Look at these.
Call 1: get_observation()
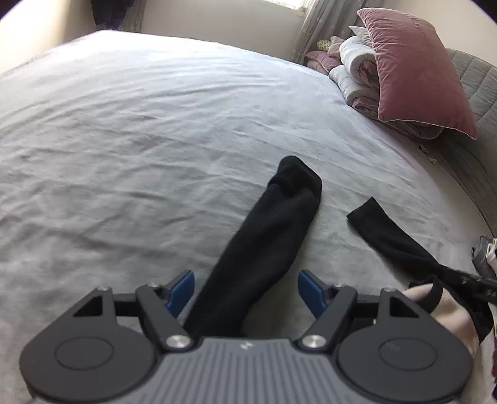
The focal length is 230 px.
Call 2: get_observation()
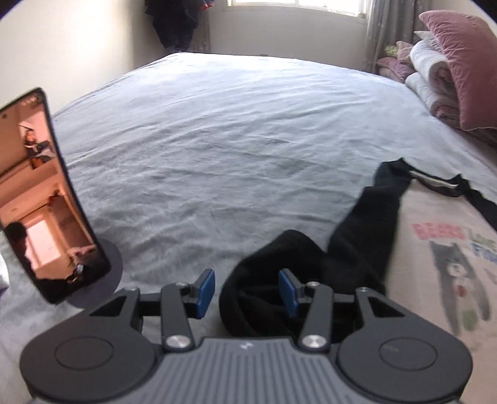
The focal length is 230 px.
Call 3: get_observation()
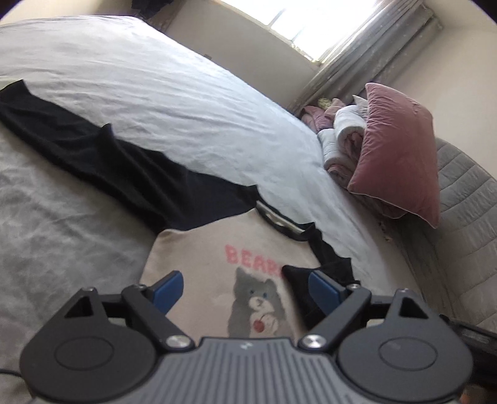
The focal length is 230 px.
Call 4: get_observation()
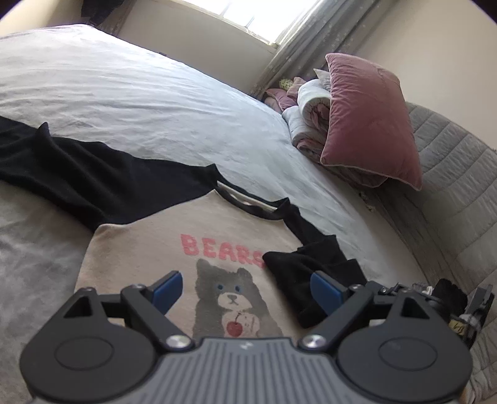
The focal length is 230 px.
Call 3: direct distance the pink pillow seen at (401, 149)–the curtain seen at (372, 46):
176.3 centimeters
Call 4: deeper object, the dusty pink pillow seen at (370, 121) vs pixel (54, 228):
the dusty pink pillow seen at (370, 121)
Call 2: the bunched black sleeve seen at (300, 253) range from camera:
17.7 centimeters
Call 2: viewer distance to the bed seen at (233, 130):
38.7 centimeters
